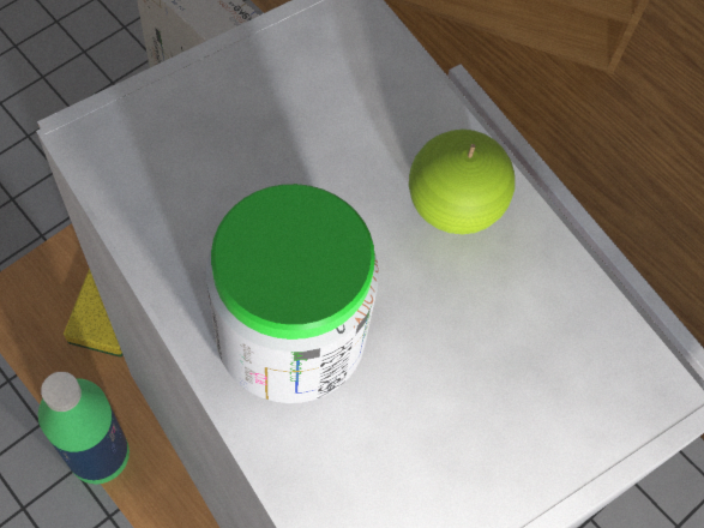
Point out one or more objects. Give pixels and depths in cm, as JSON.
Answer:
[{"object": "jar", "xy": [292, 292], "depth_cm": 45.5}, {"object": "bottle", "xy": [83, 427], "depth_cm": 82.2}]

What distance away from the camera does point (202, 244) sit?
22.73 inches

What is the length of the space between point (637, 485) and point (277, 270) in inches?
25.72

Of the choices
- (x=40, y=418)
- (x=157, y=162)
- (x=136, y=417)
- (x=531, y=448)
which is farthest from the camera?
(x=136, y=417)

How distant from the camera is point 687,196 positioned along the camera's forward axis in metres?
2.12

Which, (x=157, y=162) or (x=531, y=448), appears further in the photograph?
(x=157, y=162)

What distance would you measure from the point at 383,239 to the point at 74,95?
68.5 centimetres

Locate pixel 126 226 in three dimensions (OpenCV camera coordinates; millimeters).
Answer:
(-133, -22, 579)

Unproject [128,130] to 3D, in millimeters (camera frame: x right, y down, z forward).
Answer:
(-139, -83, 609)

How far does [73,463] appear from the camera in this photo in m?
0.89

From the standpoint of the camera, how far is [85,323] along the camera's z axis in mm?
998

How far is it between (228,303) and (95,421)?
42.4cm

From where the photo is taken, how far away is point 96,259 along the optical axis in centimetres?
67.9

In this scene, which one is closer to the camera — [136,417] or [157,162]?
[157,162]

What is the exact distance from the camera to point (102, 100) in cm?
61.7

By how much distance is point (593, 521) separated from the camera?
972 mm

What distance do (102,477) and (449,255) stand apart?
50.2 centimetres

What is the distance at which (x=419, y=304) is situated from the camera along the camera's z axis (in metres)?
0.57
